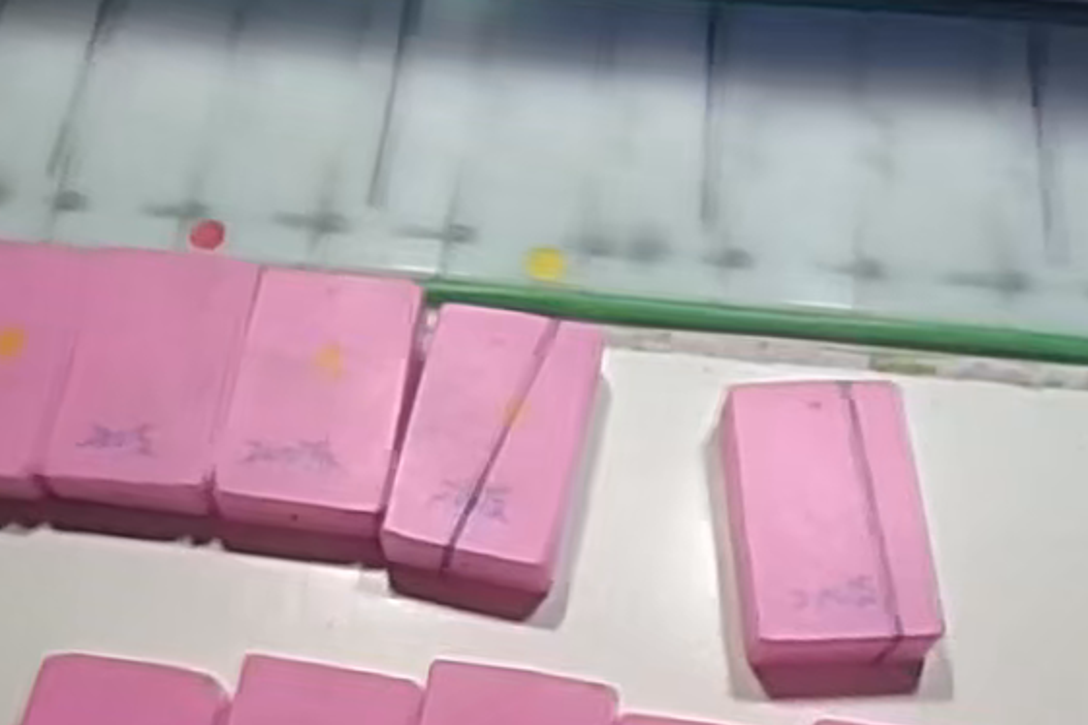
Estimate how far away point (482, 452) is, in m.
0.359
